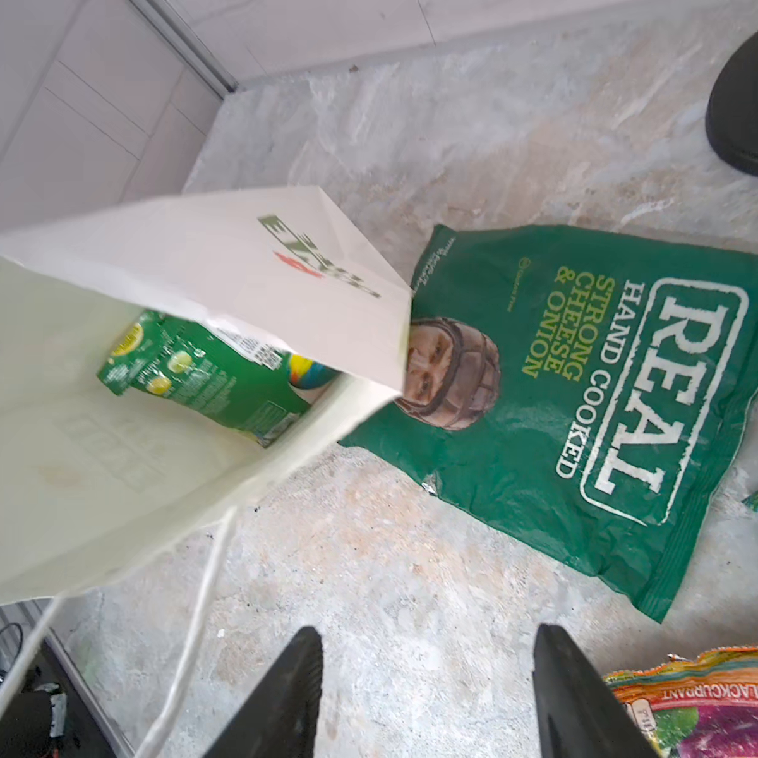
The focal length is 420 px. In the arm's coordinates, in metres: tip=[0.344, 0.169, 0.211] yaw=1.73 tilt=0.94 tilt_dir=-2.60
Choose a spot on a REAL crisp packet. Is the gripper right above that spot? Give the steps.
REAL crisp packet: pixel (597, 406)
Spot straight below the gripper: (570, 611)
Gap right in the image ≈ 0.034 m
Gap up in the image ≈ 0.112 m
Image right, in the arm's axes = (cos(yaw), sin(yaw)) = (cos(1.73), sin(1.73)) = (-0.159, 0.987)
Image up, in the arm's axes = (-sin(yaw), cos(yaw)) = (-0.987, -0.159)
Move = gap right × image right + gap up × image up = 0.034 × (-0.159, 0.987) + 0.112 × (-0.987, -0.159) = (-0.116, 0.016) m
Goal = tip + move = (0.344, 0.169) + (-0.116, 0.016) = (0.228, 0.185) m
Distance to move = √((-0.116)² + 0.016²) = 0.117 m
Lined up (within 0.02 m)? 0.117 ≥ 0.02, so no
